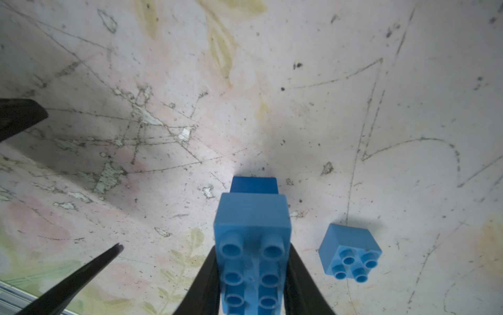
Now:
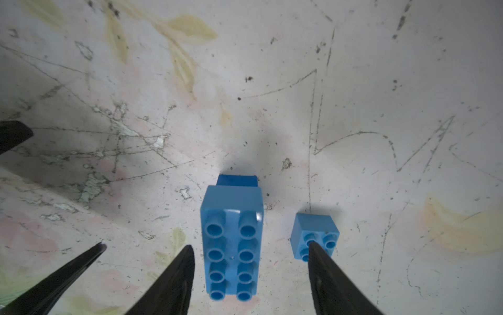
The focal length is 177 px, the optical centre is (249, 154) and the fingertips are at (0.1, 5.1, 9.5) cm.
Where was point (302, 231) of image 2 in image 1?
[339, 246]
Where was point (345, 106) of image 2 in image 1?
[410, 106]
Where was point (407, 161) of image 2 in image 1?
[473, 176]
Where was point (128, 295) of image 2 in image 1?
[139, 289]
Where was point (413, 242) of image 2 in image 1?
[459, 266]
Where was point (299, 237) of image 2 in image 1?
[334, 252]
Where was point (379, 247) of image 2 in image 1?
[418, 267]
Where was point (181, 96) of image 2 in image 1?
[215, 82]
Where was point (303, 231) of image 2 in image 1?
[340, 246]
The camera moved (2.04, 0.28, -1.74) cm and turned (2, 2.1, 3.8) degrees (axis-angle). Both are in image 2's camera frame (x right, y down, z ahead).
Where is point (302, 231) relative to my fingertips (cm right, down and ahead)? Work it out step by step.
Match in image 1: (339, 246)
Lens distortion: small
Corrected for the turn = (339, 246) rotated by (-2, -2.1, -3.8) degrees = (339, 246)
Parallax in x = 339 - 302 = 37 px
Pixels from centre = 339 - 249 = 90 px
Depth = (focal length * move right - pixels from centre * move ahead) / parallax = (177 * 2.04 - 90 * (-1.74)) / 37 = (361.08 - (-156.6)) / 37 = 517.68 / 37 = 14.0 cm
Right of the camera: about 4.2 cm
Down from the camera: about 5.7 cm
Offset = (right, down, depth) - fingertips = (4.2, 5.7, 14.0) - (0.1, 5.1, 9.5) = (4.1, 0.6, 4.5) cm
Between the fingers? no
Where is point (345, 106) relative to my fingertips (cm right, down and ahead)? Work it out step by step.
Match in image 1: (410, 106)
Lens distortion: small
Corrected for the turn = (410, 106) rotated by (-2, -2.1, -3.8) degrees = (394, 104)
Parallax in x = 394 - 345 = 49 px
Pixels from centre = 394 - 249 = 145 px
Depth = (focal length * move right - pixels from centre * move ahead) / parallax = (177 * 2.04 - 145 * (-1.74)) / 49 = (361.08 - (-252.3)) / 49 = 613.38 / 49 = 12.5 cm
Right of the camera: about 6.8 cm
Down from the camera: about -3.1 cm
Offset = (right, down, depth) - fingertips = (6.8, -3.1, 12.5) - (0.1, 5.1, 9.5) = (6.7, -8.2, 3.0) cm
Between the fingers? no
